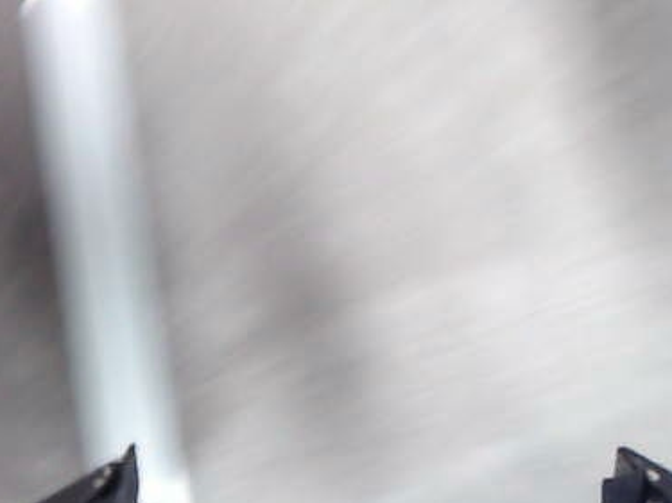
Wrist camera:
- Guess how far the spot at (493, 147) is from the lens. (Unit: m) No need to be exact. Digits only.
= 0.31
- Where along the depth axis is the spot at (626, 477), counting from the camera? (Unit: m) No need to be exact. Digits only.
= 0.10
- Quick one: depth of the spot at (43, 464)? (Unit: m) No need to be exact. Digits only.
= 0.22
- Along the viewing direction, how far away is the spot at (613, 172)? (Unit: m) No need to be exact. Digits only.
= 0.32
